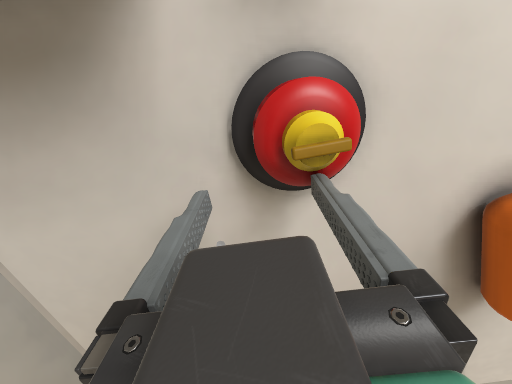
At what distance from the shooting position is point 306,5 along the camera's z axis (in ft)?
0.504

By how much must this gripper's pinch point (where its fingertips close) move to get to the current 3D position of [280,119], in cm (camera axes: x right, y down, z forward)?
(1.3, -4.9, -2.5)

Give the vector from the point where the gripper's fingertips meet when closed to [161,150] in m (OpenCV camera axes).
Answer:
(-0.091, -0.038, 0.027)

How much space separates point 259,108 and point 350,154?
77 millimetres

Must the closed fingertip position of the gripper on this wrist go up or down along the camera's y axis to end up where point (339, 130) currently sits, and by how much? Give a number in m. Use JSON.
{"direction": "up", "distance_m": 0.039}

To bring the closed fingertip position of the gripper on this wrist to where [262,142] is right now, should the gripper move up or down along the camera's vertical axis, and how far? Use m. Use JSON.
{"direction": "up", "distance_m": 0.036}

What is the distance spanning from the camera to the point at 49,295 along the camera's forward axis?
272 mm

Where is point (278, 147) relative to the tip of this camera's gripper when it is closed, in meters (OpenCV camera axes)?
(0.013, -0.032, -0.017)

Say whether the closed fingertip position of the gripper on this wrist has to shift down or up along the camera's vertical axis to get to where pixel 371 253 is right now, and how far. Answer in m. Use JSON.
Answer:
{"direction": "down", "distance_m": 0.024}

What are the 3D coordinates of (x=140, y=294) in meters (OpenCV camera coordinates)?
(-0.044, 0.039, 0.081)

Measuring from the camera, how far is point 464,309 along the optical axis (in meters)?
0.321

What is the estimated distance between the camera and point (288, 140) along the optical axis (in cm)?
13.8

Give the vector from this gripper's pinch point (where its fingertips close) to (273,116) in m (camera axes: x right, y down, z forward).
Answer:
(0.009, -0.051, -0.025)

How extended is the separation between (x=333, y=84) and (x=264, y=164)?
0.071 m

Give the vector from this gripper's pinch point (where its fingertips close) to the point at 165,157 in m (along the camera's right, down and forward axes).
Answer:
(-0.088, -0.032, 0.030)

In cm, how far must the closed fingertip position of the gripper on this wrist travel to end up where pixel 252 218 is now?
7.1

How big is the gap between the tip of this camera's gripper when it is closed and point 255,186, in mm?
48

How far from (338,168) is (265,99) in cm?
7.6

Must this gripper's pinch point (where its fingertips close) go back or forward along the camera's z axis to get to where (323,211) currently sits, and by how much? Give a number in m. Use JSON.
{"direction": "back", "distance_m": 0.033}

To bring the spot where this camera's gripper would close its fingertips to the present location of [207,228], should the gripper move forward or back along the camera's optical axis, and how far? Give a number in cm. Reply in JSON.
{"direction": "forward", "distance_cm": 6.8}
